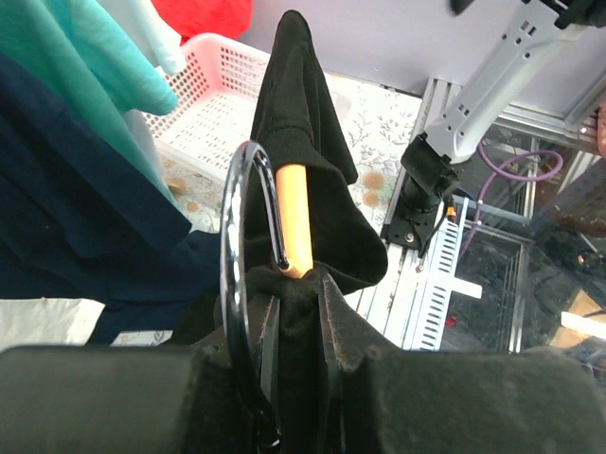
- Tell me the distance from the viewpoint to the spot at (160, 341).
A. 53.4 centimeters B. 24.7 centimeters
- A.
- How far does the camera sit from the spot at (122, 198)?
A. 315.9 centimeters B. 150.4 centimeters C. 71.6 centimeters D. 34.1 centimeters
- D.
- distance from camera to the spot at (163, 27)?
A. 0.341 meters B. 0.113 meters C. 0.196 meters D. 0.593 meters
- A.
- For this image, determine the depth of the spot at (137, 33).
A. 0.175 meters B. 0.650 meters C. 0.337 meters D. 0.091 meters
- C.
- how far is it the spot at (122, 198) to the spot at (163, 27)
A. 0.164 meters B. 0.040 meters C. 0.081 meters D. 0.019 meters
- A.
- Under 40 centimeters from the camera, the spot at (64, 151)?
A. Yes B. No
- A.
